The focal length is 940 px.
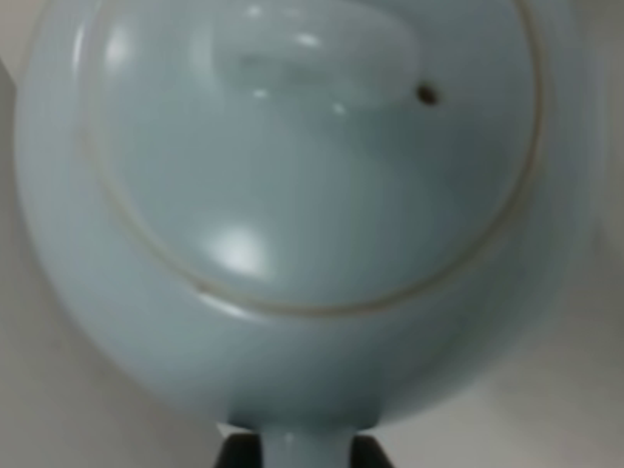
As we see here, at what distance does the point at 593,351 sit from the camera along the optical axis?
23.1 centimetres

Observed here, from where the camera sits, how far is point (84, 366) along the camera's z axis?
1.326 feet

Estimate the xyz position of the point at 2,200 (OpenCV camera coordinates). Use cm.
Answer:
(-13.5, -1.5, 40.5)

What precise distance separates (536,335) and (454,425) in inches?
2.26

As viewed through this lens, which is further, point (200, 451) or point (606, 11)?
point (200, 451)

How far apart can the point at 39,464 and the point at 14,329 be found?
0.06 metres

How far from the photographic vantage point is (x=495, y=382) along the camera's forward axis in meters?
0.26

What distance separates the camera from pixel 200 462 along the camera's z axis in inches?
16.52

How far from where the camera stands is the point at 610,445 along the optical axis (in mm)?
239

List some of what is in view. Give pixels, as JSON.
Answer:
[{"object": "blue porcelain teapot", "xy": [308, 173]}]

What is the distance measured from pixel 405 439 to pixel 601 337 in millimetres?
95

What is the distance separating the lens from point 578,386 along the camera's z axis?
23.9cm

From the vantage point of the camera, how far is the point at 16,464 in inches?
15.21

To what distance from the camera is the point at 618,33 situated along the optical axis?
0.19 meters

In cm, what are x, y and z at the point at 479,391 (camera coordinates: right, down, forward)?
(4.7, 4.4, 26.7)

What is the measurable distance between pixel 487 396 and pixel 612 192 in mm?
80
